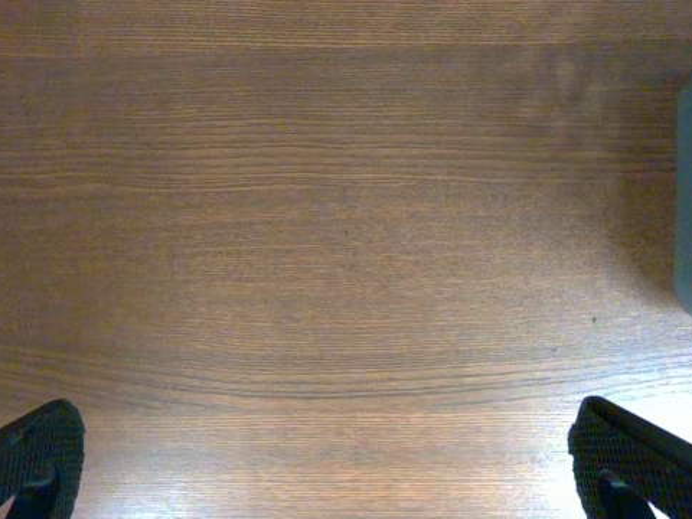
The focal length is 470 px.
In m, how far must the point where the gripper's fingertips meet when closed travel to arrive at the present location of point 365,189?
0.28

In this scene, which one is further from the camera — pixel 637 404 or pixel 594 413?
pixel 637 404

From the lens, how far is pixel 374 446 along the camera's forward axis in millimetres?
362

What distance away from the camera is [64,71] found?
0.36m

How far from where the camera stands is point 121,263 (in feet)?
1.18

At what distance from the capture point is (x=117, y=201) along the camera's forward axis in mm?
359

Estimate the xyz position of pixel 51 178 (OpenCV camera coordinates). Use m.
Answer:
(-0.229, -0.063, 0.359)

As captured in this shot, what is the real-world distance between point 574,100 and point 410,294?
19.2 centimetres

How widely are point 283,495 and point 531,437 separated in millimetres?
198

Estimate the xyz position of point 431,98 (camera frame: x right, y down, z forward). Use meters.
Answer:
(0.064, -0.121, 0.353)

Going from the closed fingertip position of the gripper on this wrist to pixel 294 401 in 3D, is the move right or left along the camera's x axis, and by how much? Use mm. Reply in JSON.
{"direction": "left", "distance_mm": 39}

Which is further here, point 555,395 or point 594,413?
point 555,395

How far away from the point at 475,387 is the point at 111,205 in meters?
0.31

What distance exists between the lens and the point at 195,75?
35.5 cm

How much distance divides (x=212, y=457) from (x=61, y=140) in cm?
27.3

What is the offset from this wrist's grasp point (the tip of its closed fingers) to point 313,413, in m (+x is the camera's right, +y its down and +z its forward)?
(-0.024, 0.085, 0.267)

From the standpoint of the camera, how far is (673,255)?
0.35 metres

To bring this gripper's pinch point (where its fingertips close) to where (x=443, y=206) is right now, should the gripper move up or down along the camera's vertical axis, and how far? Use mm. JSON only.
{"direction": "up", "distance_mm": 74}

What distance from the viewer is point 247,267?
359mm

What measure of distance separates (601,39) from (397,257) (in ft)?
0.74

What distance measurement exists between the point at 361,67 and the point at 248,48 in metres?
0.09

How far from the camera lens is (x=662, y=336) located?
0.36 m

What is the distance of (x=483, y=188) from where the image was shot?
1.163ft

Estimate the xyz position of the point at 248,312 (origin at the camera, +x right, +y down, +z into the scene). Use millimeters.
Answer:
(-75, 41, 360)
